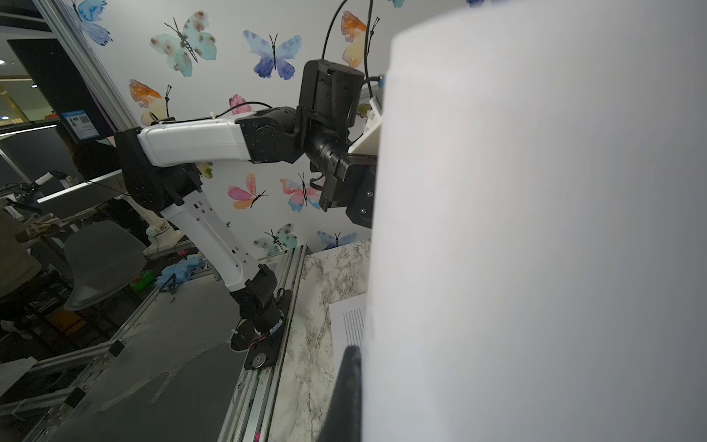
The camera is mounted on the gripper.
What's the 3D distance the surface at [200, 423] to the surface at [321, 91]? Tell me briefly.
Roughly 0.574 m in a straight line.
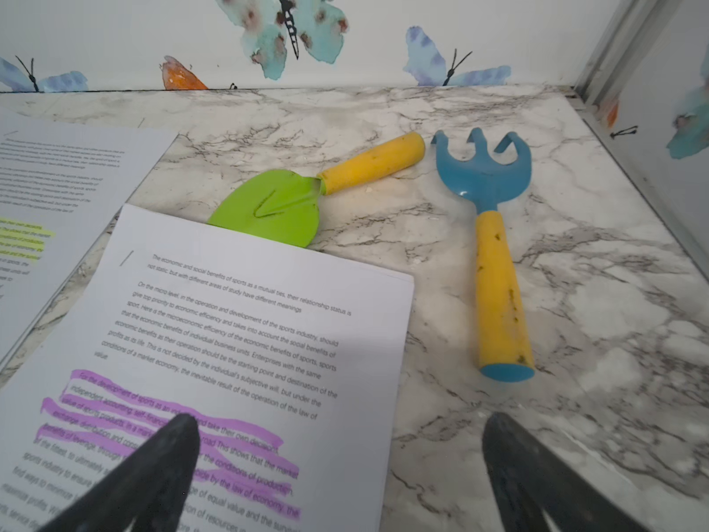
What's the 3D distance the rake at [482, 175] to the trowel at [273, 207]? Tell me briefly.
Roughly 0.159 m in a straight line.
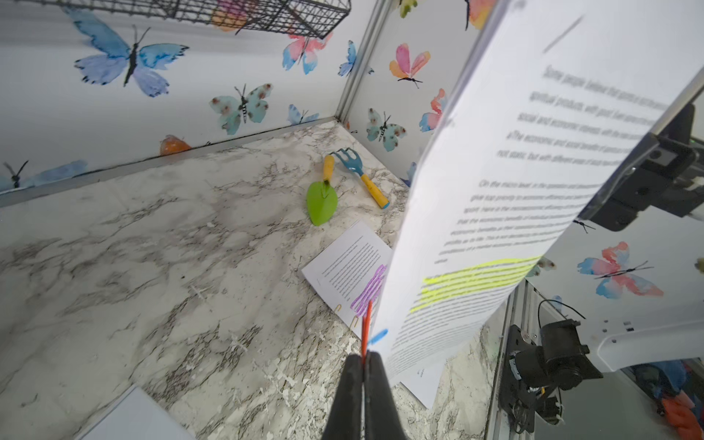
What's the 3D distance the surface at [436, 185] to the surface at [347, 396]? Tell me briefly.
Roughly 0.066 m in a straight line.
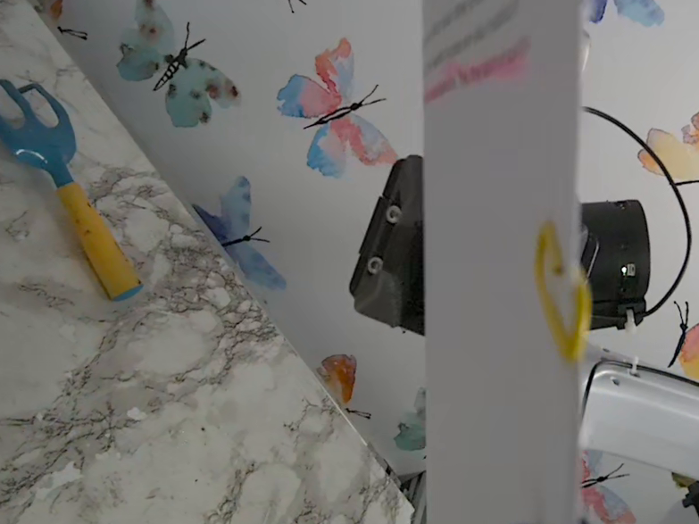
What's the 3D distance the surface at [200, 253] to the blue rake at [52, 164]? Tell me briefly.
Roughly 0.174 m in a straight line.
